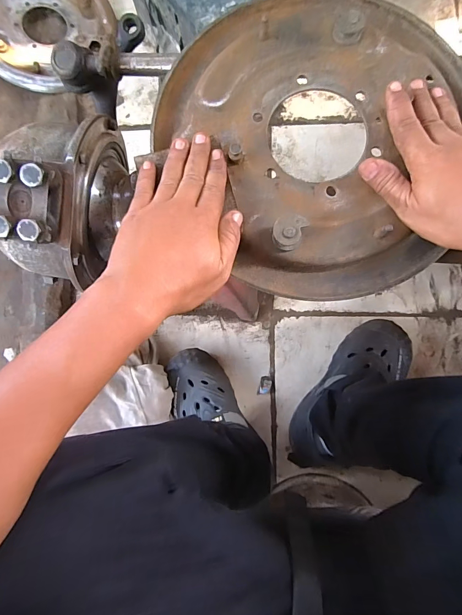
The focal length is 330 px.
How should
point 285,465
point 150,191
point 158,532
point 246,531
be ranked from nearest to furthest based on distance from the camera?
point 158,532
point 150,191
point 246,531
point 285,465

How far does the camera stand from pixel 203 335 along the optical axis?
65.9 centimetres

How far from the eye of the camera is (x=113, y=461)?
272mm

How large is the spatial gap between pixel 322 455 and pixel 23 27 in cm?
100.6

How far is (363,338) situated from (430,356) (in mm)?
140

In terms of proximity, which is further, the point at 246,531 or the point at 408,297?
the point at 408,297

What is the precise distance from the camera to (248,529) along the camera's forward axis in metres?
0.32

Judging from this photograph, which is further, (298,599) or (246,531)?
(246,531)

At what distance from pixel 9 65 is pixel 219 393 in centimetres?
76.5

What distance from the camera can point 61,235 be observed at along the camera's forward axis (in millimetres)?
301

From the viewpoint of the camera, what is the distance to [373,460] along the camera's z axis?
45.9cm

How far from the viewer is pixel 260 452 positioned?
52.9 cm

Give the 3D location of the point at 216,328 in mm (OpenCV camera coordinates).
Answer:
(-30, 38, 660)

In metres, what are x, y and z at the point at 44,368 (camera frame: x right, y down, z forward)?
(-0.116, 0.037, 0.207)

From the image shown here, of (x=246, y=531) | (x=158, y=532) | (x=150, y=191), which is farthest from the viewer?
(x=246, y=531)

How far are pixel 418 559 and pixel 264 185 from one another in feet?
1.13

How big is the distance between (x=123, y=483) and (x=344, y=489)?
471mm

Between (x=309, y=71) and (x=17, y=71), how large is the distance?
0.66 meters

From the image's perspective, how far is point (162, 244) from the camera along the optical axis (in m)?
0.25

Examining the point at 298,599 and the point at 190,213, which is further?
the point at 298,599

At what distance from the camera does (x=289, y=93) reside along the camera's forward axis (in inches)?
12.15

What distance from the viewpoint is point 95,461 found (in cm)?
26.5

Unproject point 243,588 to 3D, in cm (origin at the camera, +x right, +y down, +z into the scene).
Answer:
(0.9, 21.7, 27.7)
